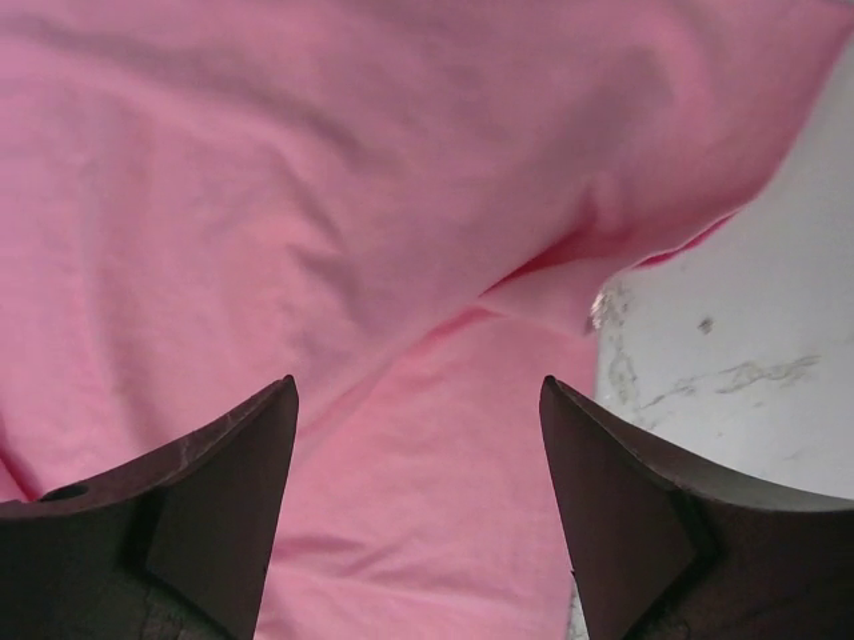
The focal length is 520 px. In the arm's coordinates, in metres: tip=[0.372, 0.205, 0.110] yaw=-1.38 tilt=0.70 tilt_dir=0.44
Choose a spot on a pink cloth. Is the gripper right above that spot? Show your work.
Pink cloth: pixel (378, 200)
Where the gripper would land: (462, 326)
Offset right in the image ≈ -0.039 m
Offset up in the image ≈ 0.057 m
Image right, in the arm's axes = (cos(yaw), sin(yaw)) = (cos(-1.38), sin(-1.38)) = (0.190, -0.982)
Image up, in the arm's axes = (-sin(yaw), cos(yaw)) = (0.982, 0.190)
Move = offset right * image right + offset up * image up = -0.039 * (0.190, -0.982) + 0.057 * (0.982, 0.190) = (0.049, 0.049) m
Target = tip + move = (0.372, 0.205) + (0.049, 0.049) = (0.421, 0.254) m
Distance to move = sqrt(0.049^2 + 0.049^2) = 0.069 m
Lined up (within 0.02 m)? 0.069 >= 0.02, so no
